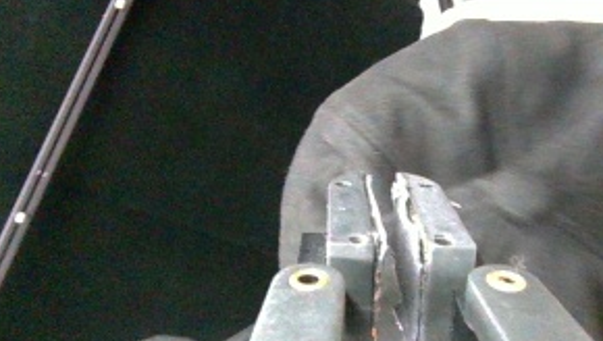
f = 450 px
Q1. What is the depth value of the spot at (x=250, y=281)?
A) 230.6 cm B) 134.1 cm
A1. B)

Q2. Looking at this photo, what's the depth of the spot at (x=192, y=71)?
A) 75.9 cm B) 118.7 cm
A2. B)

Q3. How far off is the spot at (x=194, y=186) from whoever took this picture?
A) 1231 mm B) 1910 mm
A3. A)

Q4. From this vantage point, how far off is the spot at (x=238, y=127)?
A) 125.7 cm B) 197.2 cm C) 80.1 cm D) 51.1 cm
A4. A)

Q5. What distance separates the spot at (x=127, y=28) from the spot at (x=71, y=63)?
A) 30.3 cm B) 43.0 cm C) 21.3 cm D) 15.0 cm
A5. D)

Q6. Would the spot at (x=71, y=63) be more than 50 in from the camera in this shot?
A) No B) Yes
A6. A)

